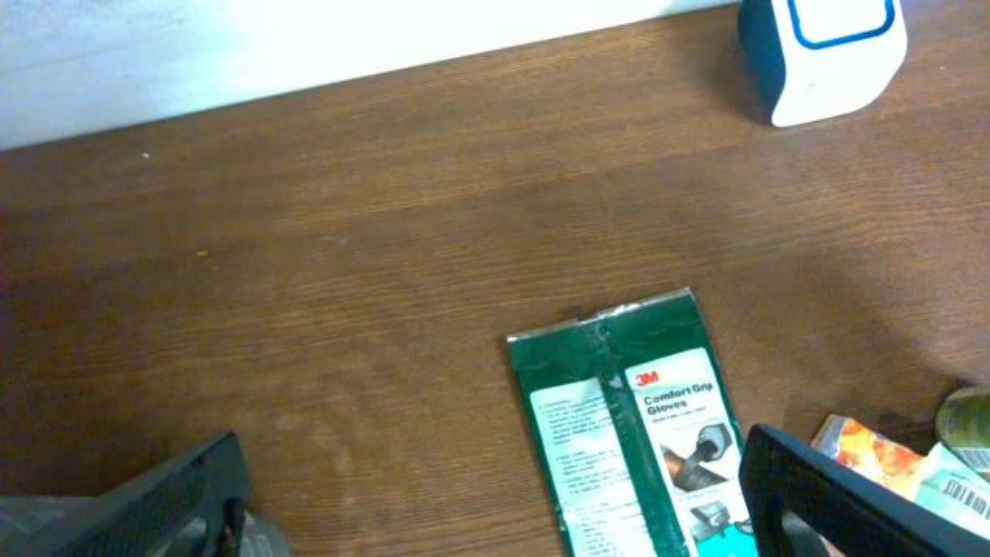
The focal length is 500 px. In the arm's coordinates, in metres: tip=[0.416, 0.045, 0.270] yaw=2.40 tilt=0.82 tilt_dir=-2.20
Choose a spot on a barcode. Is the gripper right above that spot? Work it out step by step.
Barcode: pixel (953, 489)
Going straight down, the gripper lands at: (536, 463)
Gap right in the picture: about 0.254 m
Gap up in the picture: about -0.013 m
Picture right, in the arm's axes = (cos(yaw), sin(yaw)) = (cos(2.40), sin(2.40)) = (-0.737, 0.675)
Picture up, in the arm's axes = (-sin(yaw), cos(yaw)) = (-0.675, -0.737)
Move = gap right * picture right + gap up * picture up = 0.254 * (-0.737, 0.675) + (-0.013) * (-0.675, -0.737) = (-0.178, 0.181) m
New position = tip + move = (0.416, 0.045) + (-0.178, 0.181) = (0.238, 0.226) m
Distance to move = sqrt((-0.178)^2 + 0.181^2) = 0.254 m
Lined up (within 0.02 m)? 0.254 >= 0.02, so no
